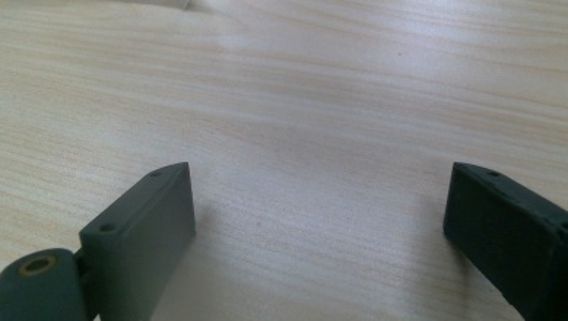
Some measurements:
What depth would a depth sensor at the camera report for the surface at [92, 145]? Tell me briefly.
Maybe 12 cm.
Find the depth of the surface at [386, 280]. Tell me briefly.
That's 10 cm.
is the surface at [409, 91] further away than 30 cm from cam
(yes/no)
No.
